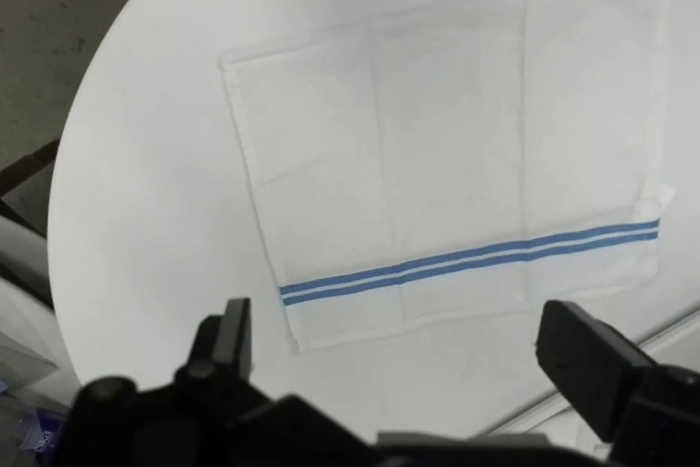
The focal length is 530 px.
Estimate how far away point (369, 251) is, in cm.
56.8
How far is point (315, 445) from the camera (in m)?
0.087
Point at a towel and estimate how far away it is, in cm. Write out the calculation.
Location: (451, 123)
Endpoints: (252, 199), (662, 120)
Apparent span = √((662 − 252)² + (199 − 120)²) = 418 px
Actual span ≈ 41.2 cm
Distance = focal length × actual span / apparent span = 530 × 41.2 / 418 = 52.2 cm
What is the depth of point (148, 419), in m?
0.106
